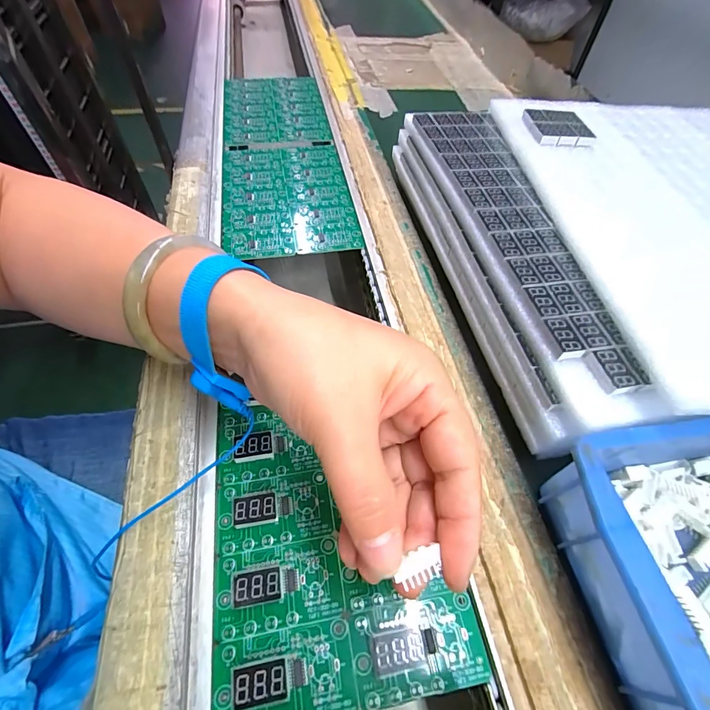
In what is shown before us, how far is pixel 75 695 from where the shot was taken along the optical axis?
11.25 inches

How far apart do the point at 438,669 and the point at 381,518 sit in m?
0.105

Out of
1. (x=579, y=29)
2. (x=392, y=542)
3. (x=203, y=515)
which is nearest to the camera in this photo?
(x=392, y=542)

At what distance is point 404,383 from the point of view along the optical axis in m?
0.144

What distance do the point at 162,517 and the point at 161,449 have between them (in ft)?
0.124

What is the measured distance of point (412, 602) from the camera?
0.190 metres

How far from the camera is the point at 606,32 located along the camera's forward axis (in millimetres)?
1757

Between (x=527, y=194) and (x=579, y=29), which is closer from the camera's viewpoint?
(x=527, y=194)

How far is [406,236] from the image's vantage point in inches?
13.28

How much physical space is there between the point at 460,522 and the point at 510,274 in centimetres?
15.0

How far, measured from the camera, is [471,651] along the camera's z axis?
0.589ft

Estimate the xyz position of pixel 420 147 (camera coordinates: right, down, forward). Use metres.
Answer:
(0.056, -0.178, 0.324)

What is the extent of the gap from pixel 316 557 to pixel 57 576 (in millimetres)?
267

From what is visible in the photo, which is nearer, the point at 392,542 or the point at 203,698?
the point at 392,542

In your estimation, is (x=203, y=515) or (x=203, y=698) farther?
(x=203, y=515)

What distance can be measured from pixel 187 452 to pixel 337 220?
0.251 meters

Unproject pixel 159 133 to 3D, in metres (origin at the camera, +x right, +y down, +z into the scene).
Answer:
(-0.652, -0.740, 1.262)

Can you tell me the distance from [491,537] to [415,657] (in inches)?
2.63

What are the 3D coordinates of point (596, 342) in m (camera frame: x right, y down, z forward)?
(0.125, -0.007, 0.195)

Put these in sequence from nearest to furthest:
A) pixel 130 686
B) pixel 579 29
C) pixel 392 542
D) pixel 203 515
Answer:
1. pixel 392 542
2. pixel 130 686
3. pixel 203 515
4. pixel 579 29

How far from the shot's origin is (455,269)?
10.95 inches

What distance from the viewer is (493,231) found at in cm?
24.3

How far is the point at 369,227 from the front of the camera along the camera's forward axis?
352 mm
